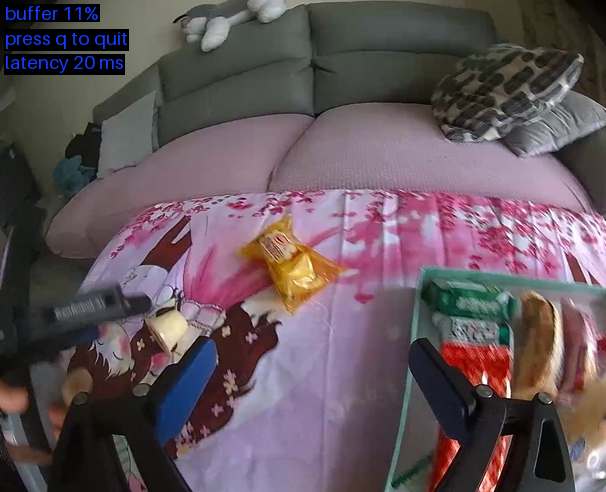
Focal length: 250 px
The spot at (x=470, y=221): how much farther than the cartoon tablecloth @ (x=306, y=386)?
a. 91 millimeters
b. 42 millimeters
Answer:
a
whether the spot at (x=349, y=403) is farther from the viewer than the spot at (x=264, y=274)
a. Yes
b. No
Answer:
b
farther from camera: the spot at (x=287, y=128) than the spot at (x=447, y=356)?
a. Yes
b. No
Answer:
a
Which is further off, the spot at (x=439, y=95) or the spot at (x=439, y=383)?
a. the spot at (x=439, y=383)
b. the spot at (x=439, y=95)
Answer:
b
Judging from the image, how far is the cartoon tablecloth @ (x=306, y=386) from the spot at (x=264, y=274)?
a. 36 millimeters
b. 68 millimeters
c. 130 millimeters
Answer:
c
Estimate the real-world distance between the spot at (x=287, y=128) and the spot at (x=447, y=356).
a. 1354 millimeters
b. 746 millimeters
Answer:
b
